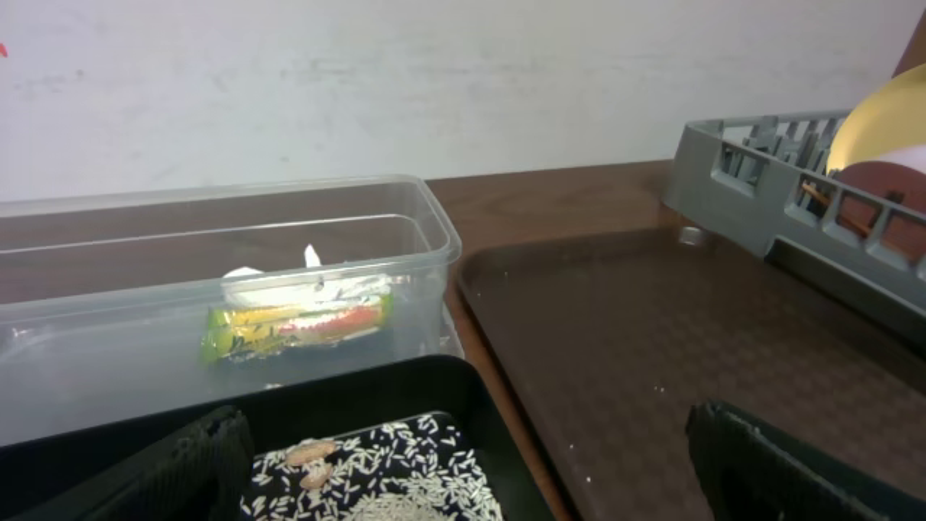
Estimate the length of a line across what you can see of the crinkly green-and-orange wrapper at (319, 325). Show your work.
Actual span ≈ 9.7 cm
Endpoints: (204, 335), (384, 320)
Span in pixels = √((384 - 204)² + (335 - 320)²) = 181 px
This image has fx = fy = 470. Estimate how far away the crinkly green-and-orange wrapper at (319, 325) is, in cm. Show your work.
Depth = focal length · actual span / span in pixels = 470 · 9.7 / 181 = 25.2 cm
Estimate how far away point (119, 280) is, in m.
0.340
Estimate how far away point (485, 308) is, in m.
0.390
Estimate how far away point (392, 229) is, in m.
0.378
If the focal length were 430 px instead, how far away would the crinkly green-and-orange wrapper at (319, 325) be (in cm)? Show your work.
Depth = focal length · actual span / span in pixels = 430 · 9.7 / 181 = 23.0 cm
